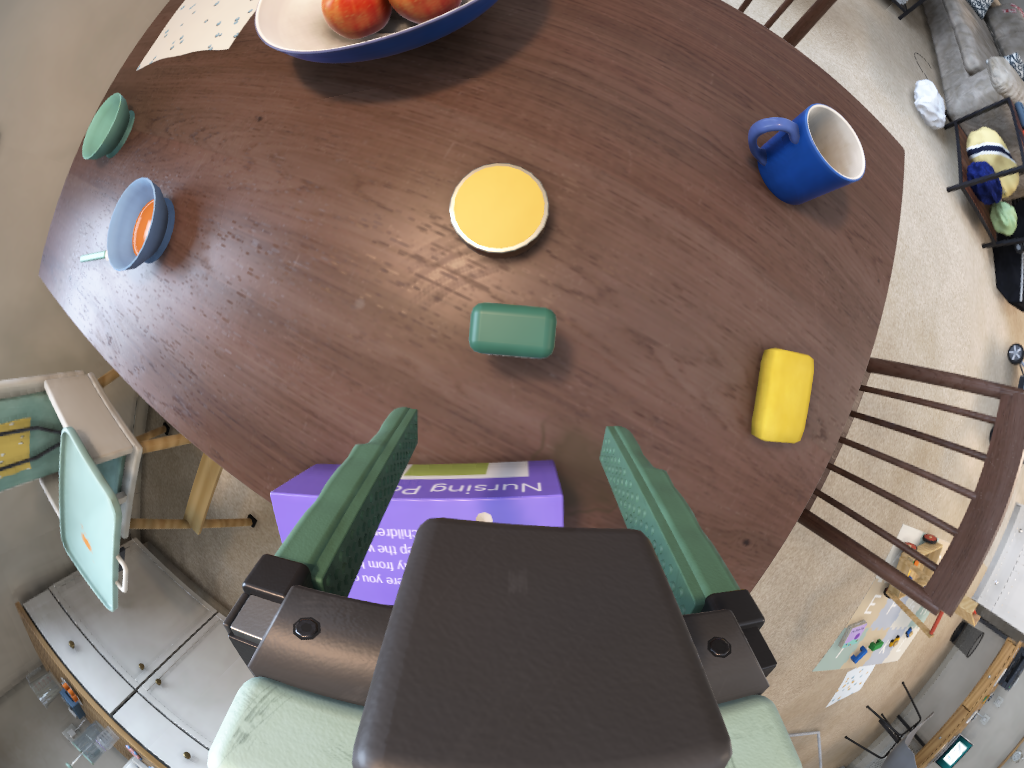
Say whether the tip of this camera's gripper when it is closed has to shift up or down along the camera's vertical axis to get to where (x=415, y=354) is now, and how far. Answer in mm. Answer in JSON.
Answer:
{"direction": "up", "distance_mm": 48}

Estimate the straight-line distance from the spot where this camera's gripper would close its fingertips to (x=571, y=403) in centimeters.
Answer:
18.0

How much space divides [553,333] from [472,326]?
55 millimetres

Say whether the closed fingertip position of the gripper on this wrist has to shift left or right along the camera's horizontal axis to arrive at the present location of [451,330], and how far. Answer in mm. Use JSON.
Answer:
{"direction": "left", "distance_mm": 52}

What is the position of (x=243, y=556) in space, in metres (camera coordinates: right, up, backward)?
(-1.070, -0.688, -1.193)

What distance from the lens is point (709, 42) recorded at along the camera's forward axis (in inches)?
11.45

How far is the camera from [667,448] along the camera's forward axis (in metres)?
0.342

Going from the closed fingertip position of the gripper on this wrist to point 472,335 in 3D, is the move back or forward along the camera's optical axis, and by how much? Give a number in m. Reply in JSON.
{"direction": "forward", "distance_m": 0.096}

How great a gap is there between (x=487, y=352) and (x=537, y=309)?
45mm

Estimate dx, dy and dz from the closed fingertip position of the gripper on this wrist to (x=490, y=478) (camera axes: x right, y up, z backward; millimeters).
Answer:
(-17, -53, -136)

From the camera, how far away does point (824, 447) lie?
338mm

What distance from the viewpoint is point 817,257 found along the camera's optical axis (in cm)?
31.6

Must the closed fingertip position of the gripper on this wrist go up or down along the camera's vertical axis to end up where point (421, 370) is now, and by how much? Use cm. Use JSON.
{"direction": "up", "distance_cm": 3.4}

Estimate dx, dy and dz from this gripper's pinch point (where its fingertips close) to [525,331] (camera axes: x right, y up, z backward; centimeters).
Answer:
(0.9, 5.7, -9.3)

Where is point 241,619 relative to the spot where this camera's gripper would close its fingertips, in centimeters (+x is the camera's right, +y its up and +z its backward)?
(-5.0, -2.2, 11.6)

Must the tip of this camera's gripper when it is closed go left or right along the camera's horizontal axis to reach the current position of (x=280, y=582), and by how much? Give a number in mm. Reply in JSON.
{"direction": "left", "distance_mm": 46}

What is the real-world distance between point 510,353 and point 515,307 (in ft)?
0.103

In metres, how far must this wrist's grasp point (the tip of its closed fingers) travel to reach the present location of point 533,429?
0.178

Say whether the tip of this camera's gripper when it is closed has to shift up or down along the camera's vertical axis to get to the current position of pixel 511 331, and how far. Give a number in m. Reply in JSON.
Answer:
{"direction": "up", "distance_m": 0.057}

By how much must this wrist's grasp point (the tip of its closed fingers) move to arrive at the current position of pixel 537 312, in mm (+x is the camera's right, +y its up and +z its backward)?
(18, 70, -92)
